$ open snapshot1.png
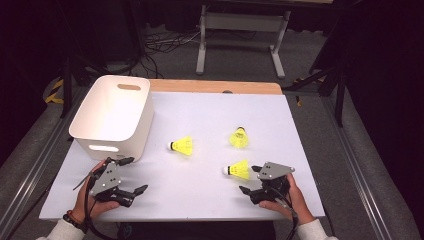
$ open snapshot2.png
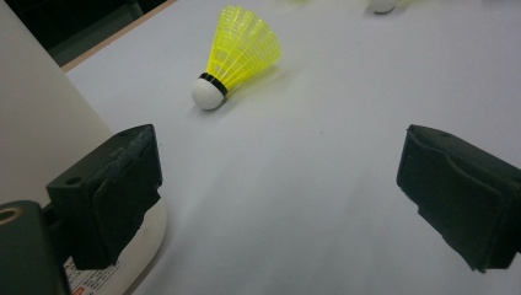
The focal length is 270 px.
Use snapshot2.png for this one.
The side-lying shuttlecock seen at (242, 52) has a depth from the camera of 8.7 inches.
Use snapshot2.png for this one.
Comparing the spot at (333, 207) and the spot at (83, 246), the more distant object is the spot at (333, 207).
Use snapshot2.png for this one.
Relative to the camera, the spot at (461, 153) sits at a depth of 2.7 inches.
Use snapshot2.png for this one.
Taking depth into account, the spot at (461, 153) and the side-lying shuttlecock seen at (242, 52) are 7.3 inches apart.
